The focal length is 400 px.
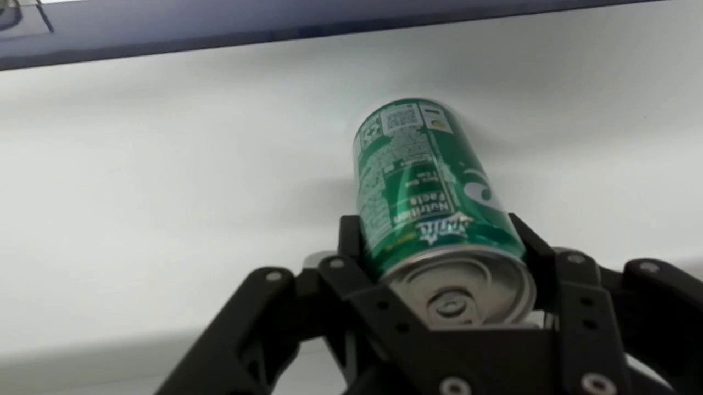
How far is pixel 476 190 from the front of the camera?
0.144m

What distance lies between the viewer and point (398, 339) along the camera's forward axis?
0.266 feet

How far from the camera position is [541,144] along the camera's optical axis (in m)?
0.229

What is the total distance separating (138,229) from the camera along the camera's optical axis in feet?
0.782

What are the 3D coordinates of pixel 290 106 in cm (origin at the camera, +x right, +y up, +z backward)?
(-3.1, 4.1, -19.0)

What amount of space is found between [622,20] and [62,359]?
46.0 cm

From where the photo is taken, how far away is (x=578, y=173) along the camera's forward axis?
250 millimetres

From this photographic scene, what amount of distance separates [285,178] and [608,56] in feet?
0.571

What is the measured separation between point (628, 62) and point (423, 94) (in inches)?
4.07

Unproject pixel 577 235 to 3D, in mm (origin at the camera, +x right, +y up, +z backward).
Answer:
(164, -31, -296)

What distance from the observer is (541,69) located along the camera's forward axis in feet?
0.638

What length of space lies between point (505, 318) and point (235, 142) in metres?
0.146

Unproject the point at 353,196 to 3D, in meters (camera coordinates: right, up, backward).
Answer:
(-0.001, -0.002, -0.238)

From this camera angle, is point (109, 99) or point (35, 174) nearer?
point (109, 99)

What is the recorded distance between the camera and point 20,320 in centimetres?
29.4

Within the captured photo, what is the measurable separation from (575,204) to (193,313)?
0.292 metres

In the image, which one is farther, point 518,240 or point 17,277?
point 17,277

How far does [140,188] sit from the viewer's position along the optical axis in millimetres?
215

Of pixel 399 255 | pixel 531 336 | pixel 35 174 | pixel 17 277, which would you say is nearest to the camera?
pixel 531 336

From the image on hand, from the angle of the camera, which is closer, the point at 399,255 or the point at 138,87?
the point at 399,255

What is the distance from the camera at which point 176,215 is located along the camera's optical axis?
23.3 cm

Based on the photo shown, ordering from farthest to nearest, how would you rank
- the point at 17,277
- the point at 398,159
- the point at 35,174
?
the point at 17,277, the point at 35,174, the point at 398,159

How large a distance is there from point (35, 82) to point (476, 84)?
19.4 cm
